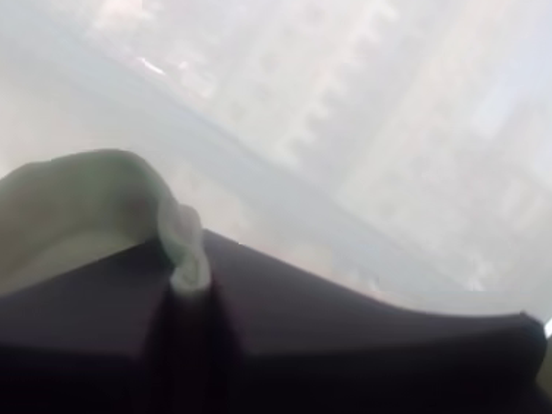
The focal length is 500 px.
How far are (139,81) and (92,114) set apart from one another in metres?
0.09

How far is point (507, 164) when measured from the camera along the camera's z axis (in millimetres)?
673

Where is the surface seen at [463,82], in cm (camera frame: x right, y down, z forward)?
(25.8, -15.6, 63.5)

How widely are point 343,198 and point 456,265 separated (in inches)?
8.37

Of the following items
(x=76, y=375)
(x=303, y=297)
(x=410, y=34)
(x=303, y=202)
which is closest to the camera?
(x=76, y=375)

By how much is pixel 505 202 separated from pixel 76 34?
67.2 centimetres

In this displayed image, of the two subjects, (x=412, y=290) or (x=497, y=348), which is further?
(x=412, y=290)

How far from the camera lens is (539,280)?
2.426ft

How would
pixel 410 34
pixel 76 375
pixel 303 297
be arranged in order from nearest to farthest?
pixel 76 375
pixel 303 297
pixel 410 34

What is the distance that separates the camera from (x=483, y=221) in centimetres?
70.8

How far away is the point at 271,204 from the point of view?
71.9 cm

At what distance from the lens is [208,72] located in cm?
65.4

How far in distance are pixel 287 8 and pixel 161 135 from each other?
25.0cm

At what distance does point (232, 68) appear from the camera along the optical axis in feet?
2.13

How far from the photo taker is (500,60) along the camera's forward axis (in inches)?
24.38

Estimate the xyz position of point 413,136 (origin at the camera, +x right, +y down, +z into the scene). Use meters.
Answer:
(0.189, -0.090, 0.667)

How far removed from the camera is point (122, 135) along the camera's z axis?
698 millimetres

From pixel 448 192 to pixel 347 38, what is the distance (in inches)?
10.26

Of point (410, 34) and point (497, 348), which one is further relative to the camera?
point (410, 34)

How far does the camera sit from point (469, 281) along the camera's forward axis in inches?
29.36

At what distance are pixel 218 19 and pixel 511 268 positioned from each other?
0.58 metres

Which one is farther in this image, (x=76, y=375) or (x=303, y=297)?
(x=303, y=297)

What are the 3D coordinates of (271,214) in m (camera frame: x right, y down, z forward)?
(-0.006, 0.011, 0.726)
